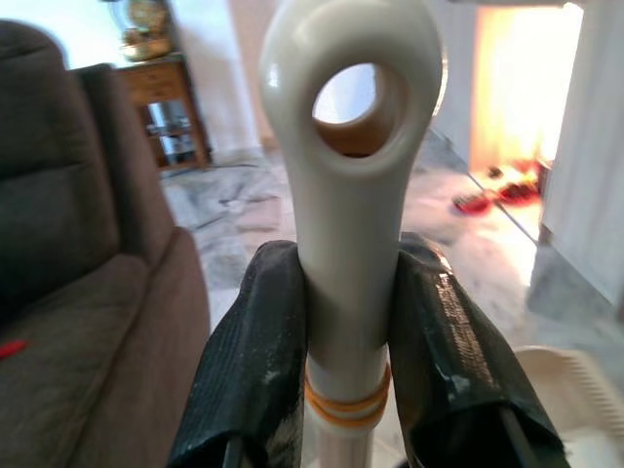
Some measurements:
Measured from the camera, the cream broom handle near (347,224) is 3 in away.
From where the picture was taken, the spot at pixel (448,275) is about 3 in away.
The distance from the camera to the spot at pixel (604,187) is 44 in.
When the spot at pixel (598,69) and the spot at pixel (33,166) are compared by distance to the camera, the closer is the spot at pixel (33,166).
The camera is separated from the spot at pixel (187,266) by 37 in.
